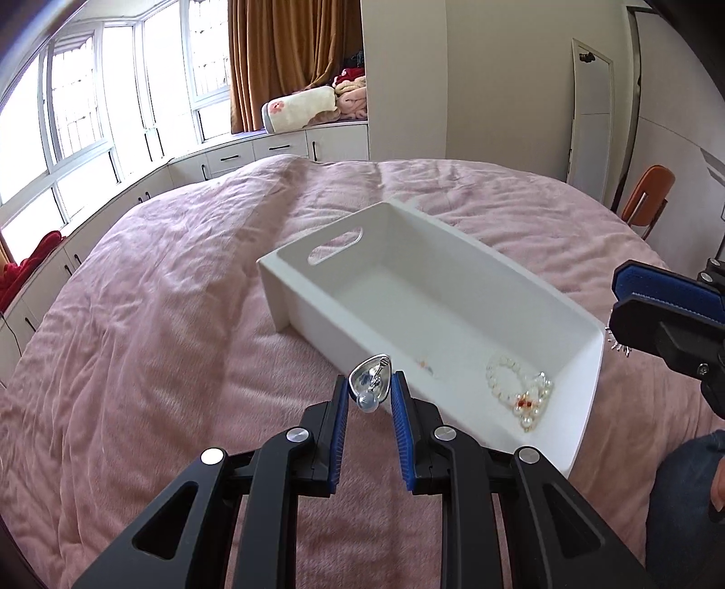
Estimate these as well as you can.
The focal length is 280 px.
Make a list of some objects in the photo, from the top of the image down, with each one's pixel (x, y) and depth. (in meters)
pink blanket: [352, 104]; 1.303 m
white rolled blanket: [293, 112]; 1.276 m
white cabinet: [339, 142]; 1.438 m
white cabinet: [295, 142]; 1.442 m
white cabinet: [222, 160]; 1.483 m
white cabinet: [193, 169]; 1.490 m
white cabinet: [160, 182]; 1.391 m
white plastic tray: [393, 278]; 0.371 m

